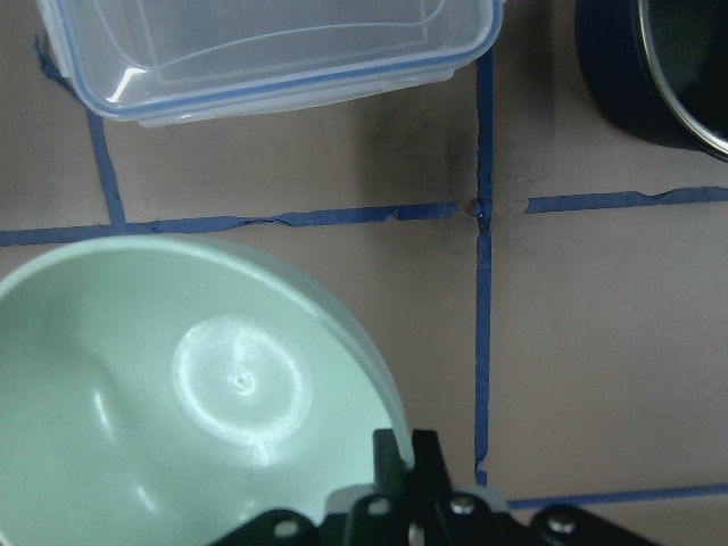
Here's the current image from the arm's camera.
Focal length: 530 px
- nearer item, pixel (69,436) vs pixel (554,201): Pixel (69,436).
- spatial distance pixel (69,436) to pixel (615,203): 12.9 inches.
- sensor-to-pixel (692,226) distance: 13.8 inches.
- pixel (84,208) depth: 13.2 inches.
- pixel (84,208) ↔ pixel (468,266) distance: 9.9 inches.
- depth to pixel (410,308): 14.2 inches.
